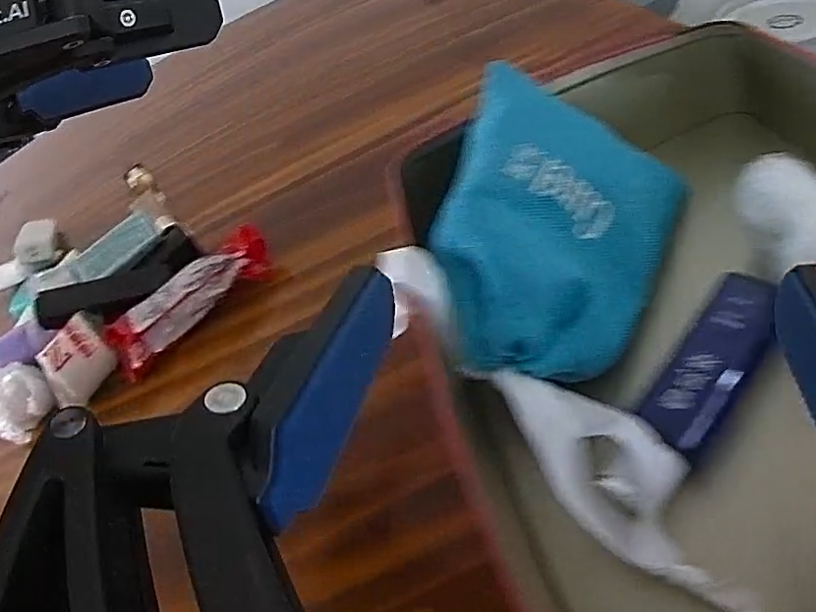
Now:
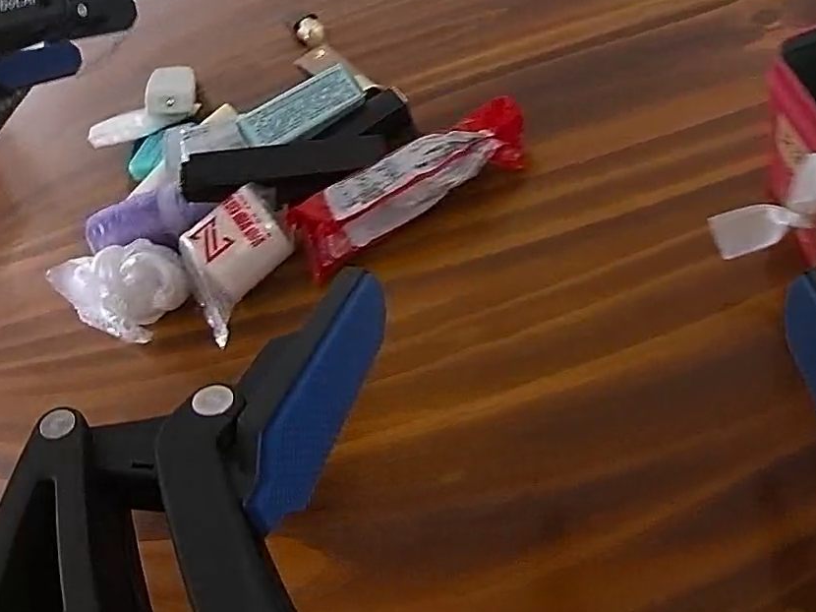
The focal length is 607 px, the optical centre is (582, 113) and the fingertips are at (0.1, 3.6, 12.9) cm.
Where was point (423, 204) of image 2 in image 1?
[197, 314]
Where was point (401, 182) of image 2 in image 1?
[175, 299]
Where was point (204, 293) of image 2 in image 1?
[60, 398]
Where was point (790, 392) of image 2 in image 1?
[431, 436]
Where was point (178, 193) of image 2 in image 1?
[37, 323]
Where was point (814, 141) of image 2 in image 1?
[401, 238]
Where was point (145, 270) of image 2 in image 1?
[17, 384]
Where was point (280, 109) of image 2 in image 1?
[100, 251]
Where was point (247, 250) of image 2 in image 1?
[82, 362]
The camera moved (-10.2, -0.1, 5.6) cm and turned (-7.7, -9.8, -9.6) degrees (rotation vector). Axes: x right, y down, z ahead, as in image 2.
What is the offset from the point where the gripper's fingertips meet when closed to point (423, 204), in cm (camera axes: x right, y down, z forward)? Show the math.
Same point in image 1: (197, 314)
Lens distortion: too large to triangulate
Depth by eye ≈ 24.9 cm
Right of the camera ≈ -6.7 cm
Down from the camera ≈ 3.9 cm
Offset = (right, down, depth) − fingertips = (-6.7, 3.9, 24.9) − (0.1, 3.6, 12.9) = (-6.8, 0.3, 12.0) cm
Would the fingertips close on that exact spot? no
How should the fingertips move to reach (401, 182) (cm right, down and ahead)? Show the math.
Same point in image 1: (175, 299)
Lens distortion: too large to triangulate
Depth by eye ≈ 24.1 cm
Right of the camera ≈ -7.5 cm
Down from the camera ≈ 2.8 cm
Offset = (right, down, depth) − fingertips = (-7.5, 2.8, 24.1) − (0.1, 3.6, 12.9) = (-7.6, -0.8, 11.2) cm
Would the fingertips close on that exact spot? no
